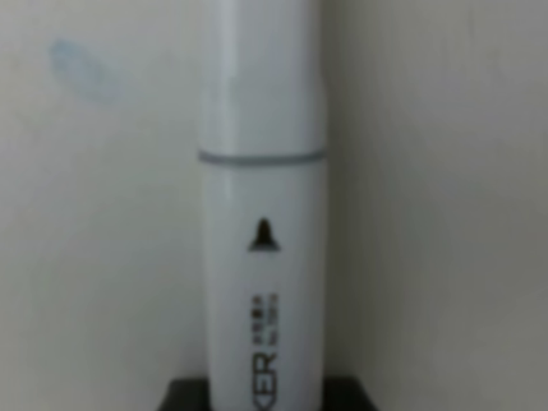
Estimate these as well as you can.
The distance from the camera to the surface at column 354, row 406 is 4.1 in.
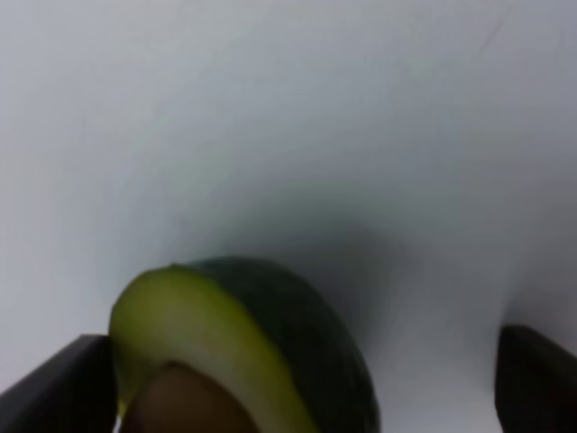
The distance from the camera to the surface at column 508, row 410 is 4.5 in.
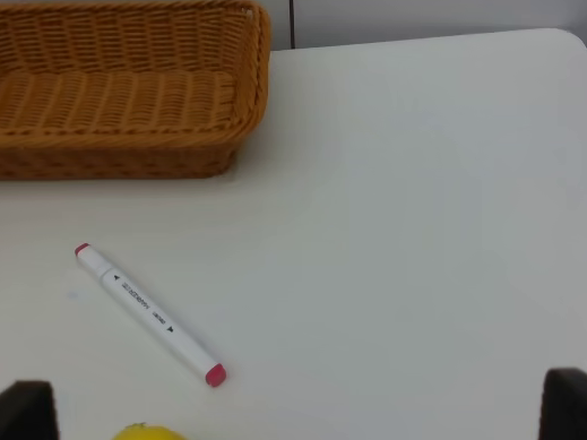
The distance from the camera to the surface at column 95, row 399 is 16.2 in.
